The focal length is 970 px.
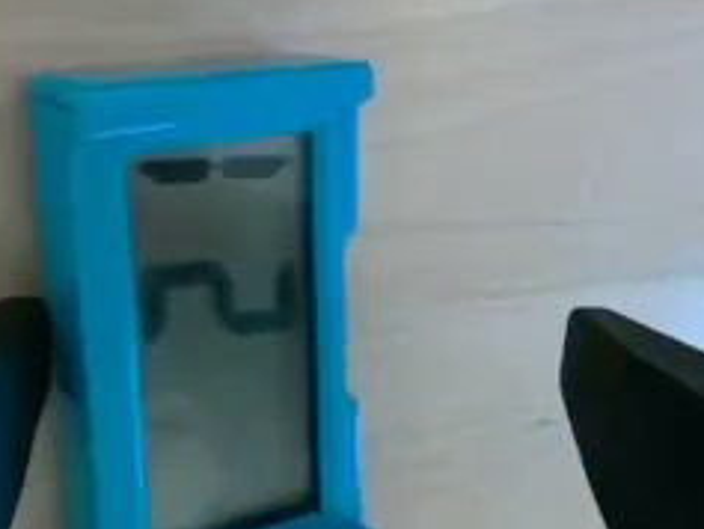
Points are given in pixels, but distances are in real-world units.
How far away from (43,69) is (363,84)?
0.110 feet

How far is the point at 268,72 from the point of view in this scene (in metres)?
0.095

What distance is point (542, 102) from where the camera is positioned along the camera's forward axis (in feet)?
0.412

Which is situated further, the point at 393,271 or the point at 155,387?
the point at 393,271

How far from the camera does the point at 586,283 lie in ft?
0.453

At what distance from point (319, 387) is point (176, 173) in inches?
1.24

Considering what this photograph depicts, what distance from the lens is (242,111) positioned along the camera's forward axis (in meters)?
0.094

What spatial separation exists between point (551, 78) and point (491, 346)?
35 millimetres

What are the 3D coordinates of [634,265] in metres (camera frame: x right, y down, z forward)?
(0.039, 0.000, 0.143)

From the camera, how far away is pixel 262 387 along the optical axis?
0.106m

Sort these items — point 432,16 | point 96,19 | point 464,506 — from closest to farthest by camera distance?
point 96,19 → point 432,16 → point 464,506

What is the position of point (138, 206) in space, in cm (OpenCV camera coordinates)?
(-2.1, -0.6, 9.1)

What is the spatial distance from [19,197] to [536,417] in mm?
79

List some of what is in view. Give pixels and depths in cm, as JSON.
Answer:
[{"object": "teal digital clock", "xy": [215, 331], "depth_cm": 10.1}]

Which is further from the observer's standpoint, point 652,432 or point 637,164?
point 637,164

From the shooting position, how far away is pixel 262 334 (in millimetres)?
104

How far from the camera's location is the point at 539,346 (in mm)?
136

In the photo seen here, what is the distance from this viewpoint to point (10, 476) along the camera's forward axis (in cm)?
9.5
